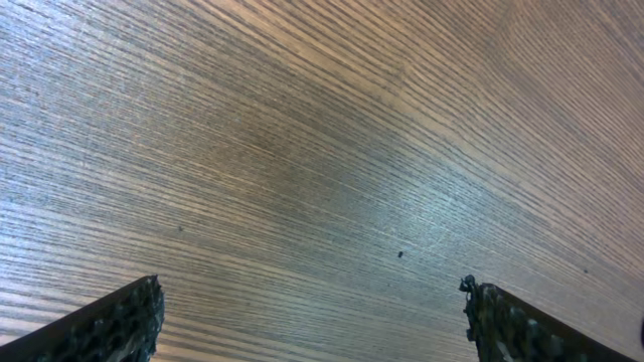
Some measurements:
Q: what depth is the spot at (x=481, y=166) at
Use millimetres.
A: 175mm.
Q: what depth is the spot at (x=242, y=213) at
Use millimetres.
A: 140mm.
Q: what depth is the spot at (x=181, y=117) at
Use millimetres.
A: 122mm.
